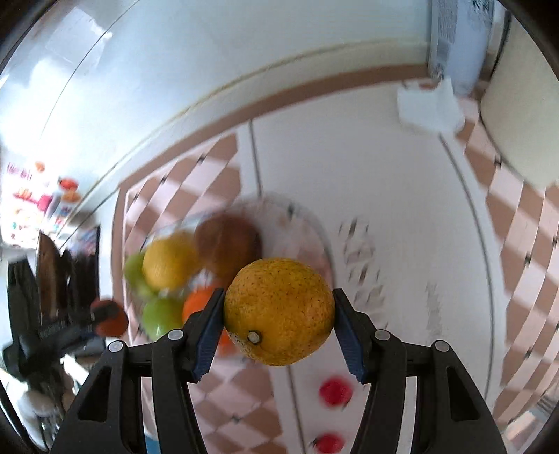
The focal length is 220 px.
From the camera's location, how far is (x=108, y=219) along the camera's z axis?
37.6cm

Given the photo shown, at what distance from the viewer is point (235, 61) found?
0.21 meters

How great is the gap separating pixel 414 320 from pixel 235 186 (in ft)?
0.81

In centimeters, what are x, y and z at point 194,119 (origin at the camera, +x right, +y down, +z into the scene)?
(-12.9, -18.4, 28.2)

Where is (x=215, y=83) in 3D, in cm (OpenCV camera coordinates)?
(-8.8, -21.7, 23.9)

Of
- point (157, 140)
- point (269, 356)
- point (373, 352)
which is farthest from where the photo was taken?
point (157, 140)

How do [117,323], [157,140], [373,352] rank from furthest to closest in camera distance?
[157,140] > [117,323] > [373,352]

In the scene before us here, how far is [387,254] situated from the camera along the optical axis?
0.18 meters

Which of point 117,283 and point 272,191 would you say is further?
point 117,283

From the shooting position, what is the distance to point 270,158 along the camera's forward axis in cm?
24.8

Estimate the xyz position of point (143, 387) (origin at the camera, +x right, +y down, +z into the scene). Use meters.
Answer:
(-0.244, 0.272, 0.262)

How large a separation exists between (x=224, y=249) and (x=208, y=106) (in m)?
0.23

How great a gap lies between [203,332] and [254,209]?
0.509 ft

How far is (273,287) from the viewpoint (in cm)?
9.1

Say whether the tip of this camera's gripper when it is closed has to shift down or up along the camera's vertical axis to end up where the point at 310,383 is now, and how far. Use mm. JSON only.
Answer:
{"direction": "down", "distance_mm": 114}

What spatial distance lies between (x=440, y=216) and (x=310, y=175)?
14.5 cm

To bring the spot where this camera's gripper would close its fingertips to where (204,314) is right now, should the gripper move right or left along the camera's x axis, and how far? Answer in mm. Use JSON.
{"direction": "left", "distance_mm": 33}

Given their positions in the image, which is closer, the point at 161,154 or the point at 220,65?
the point at 220,65

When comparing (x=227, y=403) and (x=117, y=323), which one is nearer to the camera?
(x=117, y=323)

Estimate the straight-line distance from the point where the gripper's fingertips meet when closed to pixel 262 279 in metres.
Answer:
0.04

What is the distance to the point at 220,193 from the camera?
0.26 m

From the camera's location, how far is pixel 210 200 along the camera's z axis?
267mm

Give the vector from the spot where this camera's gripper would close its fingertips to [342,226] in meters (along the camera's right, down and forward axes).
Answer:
(0.062, -0.047, 0.075)

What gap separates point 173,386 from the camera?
45 millimetres

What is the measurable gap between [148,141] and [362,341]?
0.40m

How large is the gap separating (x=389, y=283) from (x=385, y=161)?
4.94 inches

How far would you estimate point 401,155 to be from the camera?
0.19 m
